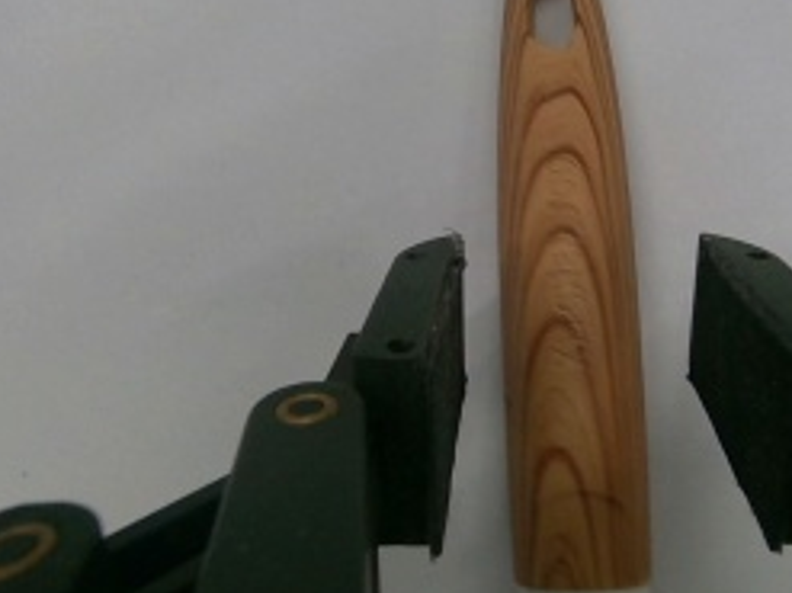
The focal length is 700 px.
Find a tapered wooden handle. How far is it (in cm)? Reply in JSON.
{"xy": [565, 290], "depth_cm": 10.8}
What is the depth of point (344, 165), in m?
0.134
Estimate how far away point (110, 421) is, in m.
0.124
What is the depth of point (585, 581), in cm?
8.9
